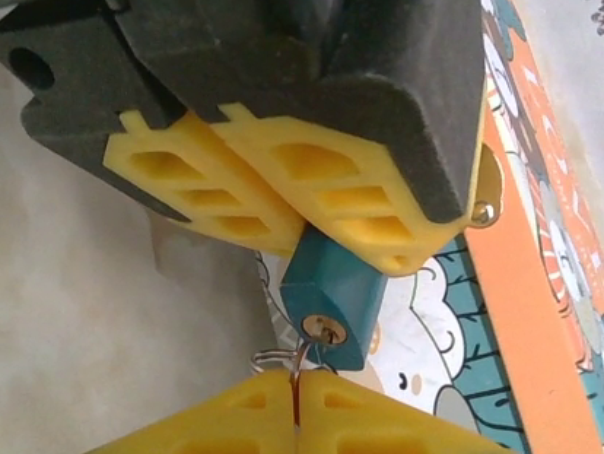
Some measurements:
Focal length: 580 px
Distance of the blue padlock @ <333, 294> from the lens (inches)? 3.8 in
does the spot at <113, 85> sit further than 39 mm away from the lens Yes
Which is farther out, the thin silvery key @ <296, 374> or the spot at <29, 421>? The spot at <29, 421>
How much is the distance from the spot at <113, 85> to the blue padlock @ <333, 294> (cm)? 4.9 cm
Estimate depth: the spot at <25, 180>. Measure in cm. 14.4 cm
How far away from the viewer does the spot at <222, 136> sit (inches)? 2.6 in
